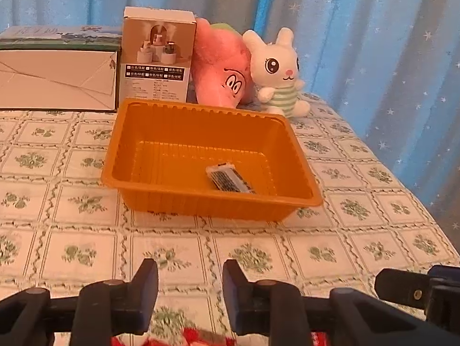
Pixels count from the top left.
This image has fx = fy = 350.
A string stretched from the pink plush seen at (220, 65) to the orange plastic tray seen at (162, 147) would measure 22.1 cm.
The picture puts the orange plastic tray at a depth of 57.6 cm.
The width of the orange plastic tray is 27.5 cm.
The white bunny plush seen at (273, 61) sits 64.3 cm from the camera.
